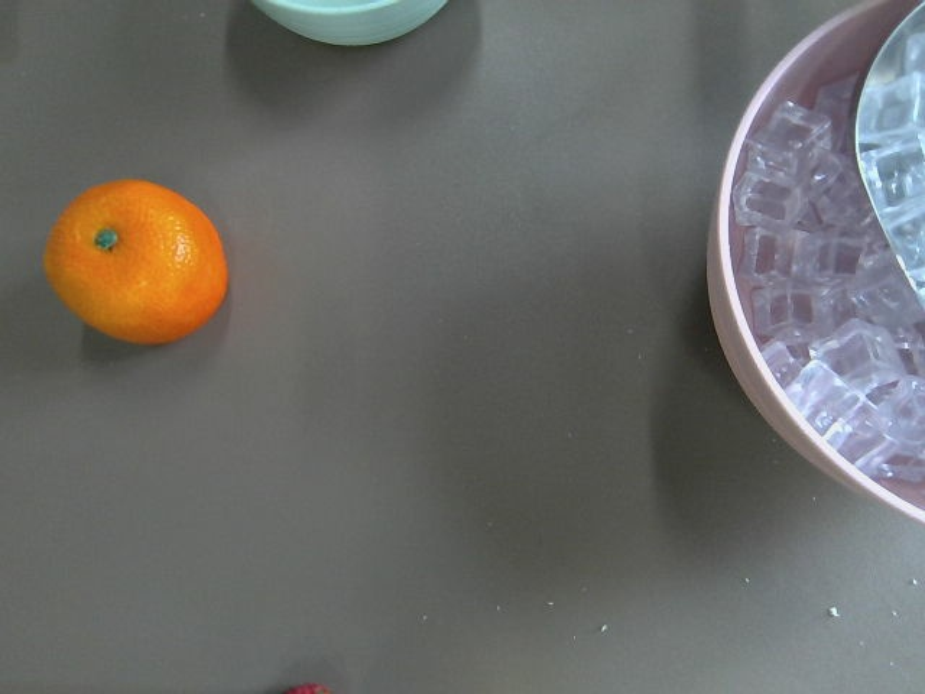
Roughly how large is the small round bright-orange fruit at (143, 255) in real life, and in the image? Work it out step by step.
Physical span ≈ 6.8 cm
Opposite edges: (95, 328), (182, 197)
Span in the image = sqrt((182 - 95)^2 + (328 - 197)^2) = 157 px
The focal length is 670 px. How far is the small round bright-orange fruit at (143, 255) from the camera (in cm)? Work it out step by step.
Depth = focal length * physical span / span in the image = 670 * 6.8 / 157 = 29.0 cm
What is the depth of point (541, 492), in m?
0.304
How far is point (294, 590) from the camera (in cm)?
30.1
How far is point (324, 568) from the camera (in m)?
0.303
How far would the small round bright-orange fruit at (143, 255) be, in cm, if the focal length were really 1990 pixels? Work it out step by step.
Depth = focal length * physical span / span in the image = 1990 * 6.8 / 157 = 86.2 cm
